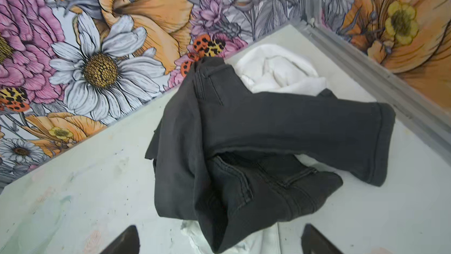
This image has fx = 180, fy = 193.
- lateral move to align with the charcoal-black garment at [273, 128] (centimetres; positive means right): 7.3
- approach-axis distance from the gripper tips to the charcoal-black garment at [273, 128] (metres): 0.151
